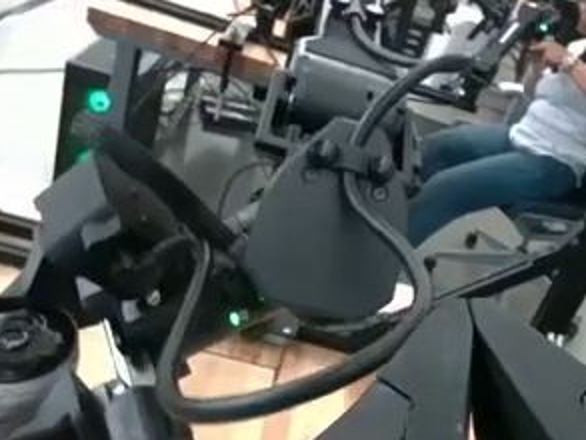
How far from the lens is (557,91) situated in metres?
1.980

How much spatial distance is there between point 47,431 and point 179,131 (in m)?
2.464

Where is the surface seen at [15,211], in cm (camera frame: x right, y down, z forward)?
(-33.3, -1.1, 86.6)

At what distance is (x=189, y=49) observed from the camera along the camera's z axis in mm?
1675

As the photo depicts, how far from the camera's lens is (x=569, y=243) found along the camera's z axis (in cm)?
69.8

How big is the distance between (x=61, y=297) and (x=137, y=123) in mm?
1903

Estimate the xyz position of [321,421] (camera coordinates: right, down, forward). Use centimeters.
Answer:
(3.3, 21.9, 71.2)

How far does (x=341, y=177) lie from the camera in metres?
0.258

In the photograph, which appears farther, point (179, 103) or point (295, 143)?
point (179, 103)

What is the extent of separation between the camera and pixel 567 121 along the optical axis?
199.4 centimetres

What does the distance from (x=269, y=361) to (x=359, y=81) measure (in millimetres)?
496

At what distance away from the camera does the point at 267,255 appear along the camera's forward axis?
0.257 m

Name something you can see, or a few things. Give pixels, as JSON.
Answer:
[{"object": "person", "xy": [581, 53]}]

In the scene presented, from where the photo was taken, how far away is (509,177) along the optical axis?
208.2cm

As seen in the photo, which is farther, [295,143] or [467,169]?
[467,169]

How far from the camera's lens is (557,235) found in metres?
2.259

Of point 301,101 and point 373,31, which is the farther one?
point 373,31

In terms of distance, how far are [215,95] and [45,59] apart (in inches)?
41.04
